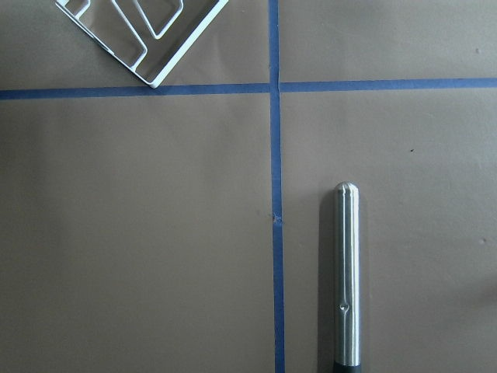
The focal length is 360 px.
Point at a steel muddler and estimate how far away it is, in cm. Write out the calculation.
Pixel: (347, 280)
Opposite edges: (335, 277), (359, 277)
Apparent span = 359 − 335 = 24 px
True span ≈ 2.3 cm
Depth = focal length × true span ÷ apparent span = 360 × 2.3 ÷ 24 = 34.5 cm
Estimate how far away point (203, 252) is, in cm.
36.4
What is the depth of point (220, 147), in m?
0.36
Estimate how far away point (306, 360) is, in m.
0.36
